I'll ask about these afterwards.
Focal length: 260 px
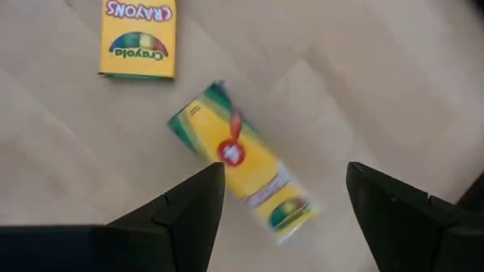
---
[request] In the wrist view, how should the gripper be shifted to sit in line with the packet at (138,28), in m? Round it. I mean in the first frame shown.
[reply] Left: 0.08 meters, then up: 0.06 meters
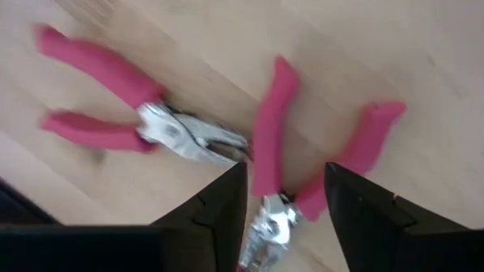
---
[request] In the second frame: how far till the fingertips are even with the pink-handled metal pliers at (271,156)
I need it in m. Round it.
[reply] About 0.03 meters
